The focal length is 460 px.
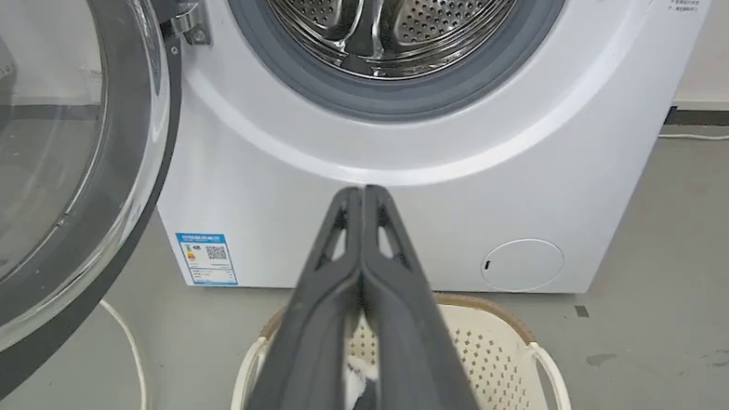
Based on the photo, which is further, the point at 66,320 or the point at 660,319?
the point at 660,319

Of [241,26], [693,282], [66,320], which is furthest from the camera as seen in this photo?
[693,282]

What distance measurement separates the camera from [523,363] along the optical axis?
492mm

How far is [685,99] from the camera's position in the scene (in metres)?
1.038

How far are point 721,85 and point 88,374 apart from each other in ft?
4.514

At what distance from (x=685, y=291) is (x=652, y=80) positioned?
0.437m

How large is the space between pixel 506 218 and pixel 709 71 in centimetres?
80.4

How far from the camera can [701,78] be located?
1.005m

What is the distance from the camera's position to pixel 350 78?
514 millimetres

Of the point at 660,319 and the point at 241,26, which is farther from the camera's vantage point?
the point at 660,319

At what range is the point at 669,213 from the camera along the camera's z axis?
2.804 feet

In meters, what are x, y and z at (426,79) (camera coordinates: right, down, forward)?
(0.069, -0.141, 0.504)

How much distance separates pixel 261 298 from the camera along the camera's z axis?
0.720 metres

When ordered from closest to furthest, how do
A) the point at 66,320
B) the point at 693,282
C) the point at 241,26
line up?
the point at 66,320
the point at 241,26
the point at 693,282

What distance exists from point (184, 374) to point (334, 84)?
0.440 m

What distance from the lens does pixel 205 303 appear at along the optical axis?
72.0 cm

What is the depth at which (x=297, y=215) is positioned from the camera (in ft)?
1.967

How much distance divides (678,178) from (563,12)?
2.290ft

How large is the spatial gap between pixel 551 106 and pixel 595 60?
0.064 m

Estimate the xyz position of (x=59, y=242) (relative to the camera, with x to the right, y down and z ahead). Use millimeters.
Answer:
(-235, 29, 351)

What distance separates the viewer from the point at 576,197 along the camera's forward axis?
55.9cm

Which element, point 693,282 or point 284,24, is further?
point 693,282

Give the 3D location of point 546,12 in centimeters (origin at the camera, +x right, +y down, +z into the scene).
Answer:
(18.0, -19.1, 43.3)
